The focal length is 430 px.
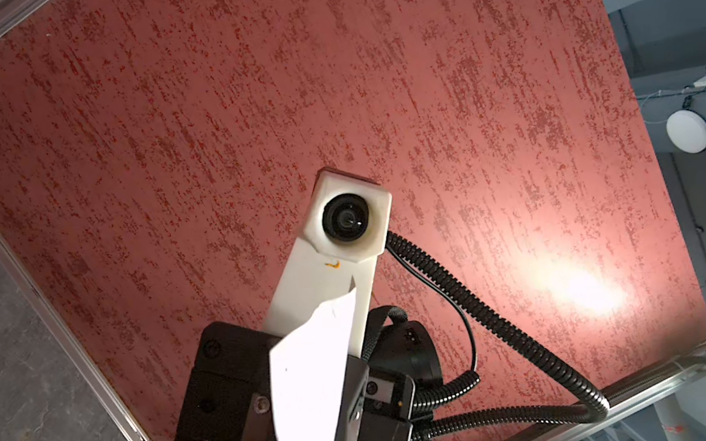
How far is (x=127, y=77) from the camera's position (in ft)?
2.07

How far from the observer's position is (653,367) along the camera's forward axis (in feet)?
2.73

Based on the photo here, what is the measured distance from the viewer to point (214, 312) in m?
0.71

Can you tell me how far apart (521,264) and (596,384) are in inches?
10.67

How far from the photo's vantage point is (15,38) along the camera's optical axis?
599mm

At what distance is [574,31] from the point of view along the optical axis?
28.27 inches

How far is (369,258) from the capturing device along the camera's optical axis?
19.7 cm

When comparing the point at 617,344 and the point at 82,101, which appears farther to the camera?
the point at 617,344

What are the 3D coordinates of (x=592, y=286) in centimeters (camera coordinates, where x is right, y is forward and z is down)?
(40.3, 79.5, 11.0)

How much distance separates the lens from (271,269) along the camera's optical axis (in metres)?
0.71

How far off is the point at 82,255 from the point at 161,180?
18.1 centimetres

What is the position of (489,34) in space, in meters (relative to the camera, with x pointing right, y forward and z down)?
(0.195, 0.700, -0.256)

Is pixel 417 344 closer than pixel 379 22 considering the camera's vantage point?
Yes

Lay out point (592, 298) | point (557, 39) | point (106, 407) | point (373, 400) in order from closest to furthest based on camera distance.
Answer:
point (373, 400) → point (106, 407) → point (557, 39) → point (592, 298)

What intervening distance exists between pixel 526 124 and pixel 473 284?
25.3cm

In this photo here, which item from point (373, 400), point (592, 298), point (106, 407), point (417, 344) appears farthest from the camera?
point (592, 298)

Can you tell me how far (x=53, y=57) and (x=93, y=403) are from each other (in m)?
0.49

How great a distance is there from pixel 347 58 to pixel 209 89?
0.21m

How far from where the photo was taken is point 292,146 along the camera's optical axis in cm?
68.3

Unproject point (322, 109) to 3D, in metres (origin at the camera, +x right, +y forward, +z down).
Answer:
(-0.052, 0.681, -0.159)

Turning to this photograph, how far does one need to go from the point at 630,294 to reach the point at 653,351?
118 mm

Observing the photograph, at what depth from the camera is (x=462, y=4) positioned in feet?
2.25

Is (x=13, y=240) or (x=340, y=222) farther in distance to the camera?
(x=13, y=240)
